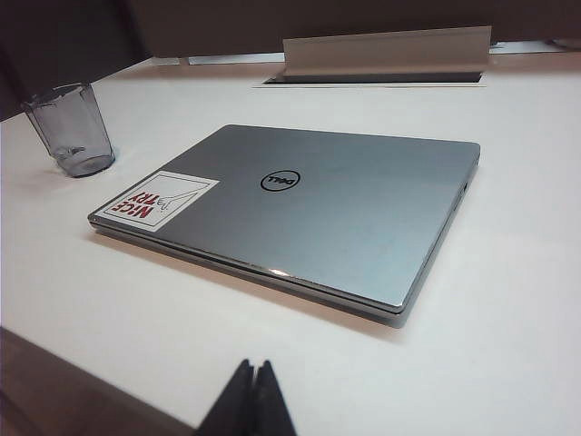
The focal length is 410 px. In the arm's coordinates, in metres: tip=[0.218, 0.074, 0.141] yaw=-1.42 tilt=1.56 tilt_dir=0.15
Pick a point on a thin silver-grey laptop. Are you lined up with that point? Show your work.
Thin silver-grey laptop: at (329, 218)
Going straight down, the gripper lands: below the picture
Error right in the picture ≈ 0.018 m
Error up in the picture ≈ 0.227 m
Picture right, in the arm's axes = (cos(yaw), sin(yaw)) = (cos(-1.42), sin(-1.42)) = (0.150, -0.989)
Picture up, in the arm's axes = (-sin(yaw), cos(yaw)) = (0.989, 0.150)
Move = error right × picture right + error up × picture up = 0.018 × (0.150, -0.989) + 0.227 × (0.989, 0.150) = (0.227, 0.016) m
Goal = tip + move = (0.218, 0.074) + (0.227, 0.016) = (0.445, 0.090) m
Length of the move = √(0.227² + 0.016²) = 0.228 m
Lined up (within 0.02 m)? 0.228 ≥ 0.02, so no
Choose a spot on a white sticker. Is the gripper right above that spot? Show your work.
White sticker: at (162, 195)
Going straight down, the gripper lands: below the picture
Error right in the picture ≈ -0.149 m
Error up in the picture ≈ 0.304 m
Picture right, in the arm's axes = (cos(yaw), sin(yaw)) = (cos(-1.42), sin(-1.42)) = (0.150, -0.989)
Picture up, in the arm's axes = (-sin(yaw), cos(yaw)) = (0.989, 0.150)
Move = error right × picture right + error up × picture up = -0.149 × (0.150, -0.989) + 0.304 × (0.989, 0.150) = (0.278, 0.193) m
Goal = tip + move = (0.218, 0.074) + (0.278, 0.193) = (0.496, 0.267) m
Length of the move = √(0.278² + 0.193²) = 0.338 m
Lined up (within 0.02 m)? 0.338 ≥ 0.02, so no
